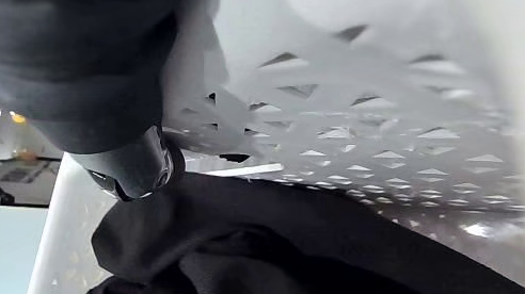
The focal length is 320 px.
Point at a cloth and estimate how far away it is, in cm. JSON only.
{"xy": [234, 270], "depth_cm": 13.3}
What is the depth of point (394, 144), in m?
0.088
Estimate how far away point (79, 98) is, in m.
0.061
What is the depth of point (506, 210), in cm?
13.9
